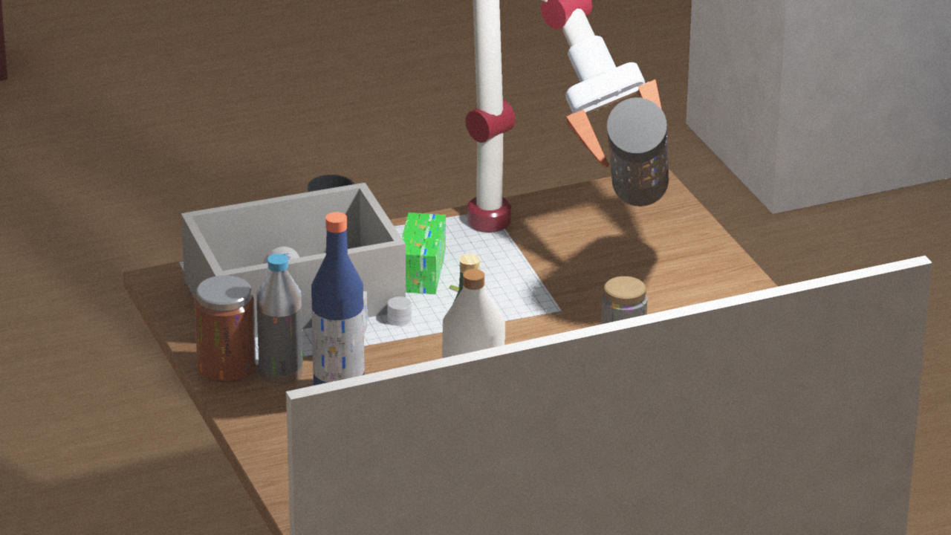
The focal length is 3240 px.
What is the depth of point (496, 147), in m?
5.162
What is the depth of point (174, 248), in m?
6.724
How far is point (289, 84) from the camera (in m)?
7.350
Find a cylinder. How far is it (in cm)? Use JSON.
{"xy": [399, 310], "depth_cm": 496.7}
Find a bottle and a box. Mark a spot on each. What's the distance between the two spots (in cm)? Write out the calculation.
Bottle: pixel (279, 324), depth ≈ 478.6 cm
Box: pixel (424, 251), depth ≈ 503.6 cm
Difference across the image ≈ 23.6 cm
Depth difference = 503.6 - 478.6 = 25.0 cm
Distance = √(difference across the image² + depth difference²) = √(23.6² + 25.0²) = 34.4 cm
